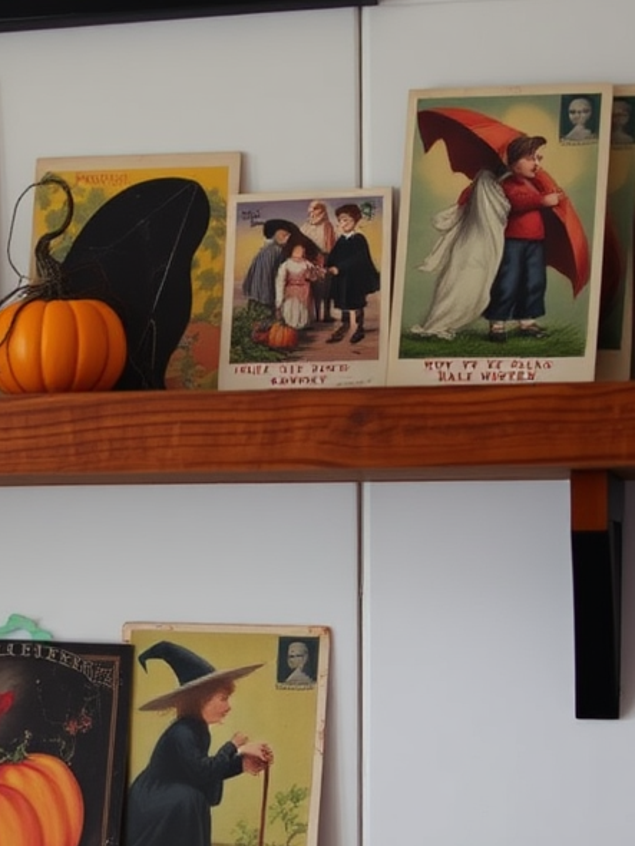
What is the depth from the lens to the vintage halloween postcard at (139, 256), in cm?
136.6
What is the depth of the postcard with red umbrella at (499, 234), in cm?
130.1
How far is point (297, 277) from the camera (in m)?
1.336
